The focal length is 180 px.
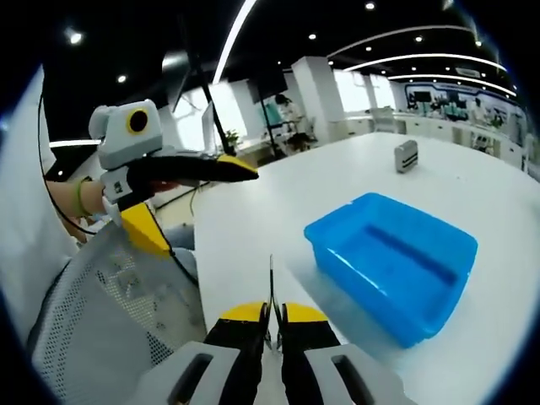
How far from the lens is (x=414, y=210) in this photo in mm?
155

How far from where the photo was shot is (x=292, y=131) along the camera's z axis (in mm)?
2186

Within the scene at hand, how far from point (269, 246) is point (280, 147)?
2.088 meters

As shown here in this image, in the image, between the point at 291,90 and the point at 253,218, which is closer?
the point at 253,218

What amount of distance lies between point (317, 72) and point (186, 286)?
14.032 feet

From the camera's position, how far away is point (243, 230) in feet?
1.088

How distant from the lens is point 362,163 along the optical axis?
0.474 meters

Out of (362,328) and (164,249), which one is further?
(362,328)

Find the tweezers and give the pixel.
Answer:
[272,282]

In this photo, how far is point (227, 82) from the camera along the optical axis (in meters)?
3.308

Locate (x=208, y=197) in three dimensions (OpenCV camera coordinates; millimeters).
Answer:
(-219, -66, 588)

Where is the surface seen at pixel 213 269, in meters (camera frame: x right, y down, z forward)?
(-0.089, 0.081, 0.256)

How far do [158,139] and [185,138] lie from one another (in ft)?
13.814

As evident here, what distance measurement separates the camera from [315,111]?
3376mm

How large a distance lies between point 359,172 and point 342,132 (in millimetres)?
3352

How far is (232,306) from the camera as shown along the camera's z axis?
0.188 m

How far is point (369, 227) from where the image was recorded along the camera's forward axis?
0.223m

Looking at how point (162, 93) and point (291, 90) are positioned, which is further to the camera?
point (291, 90)
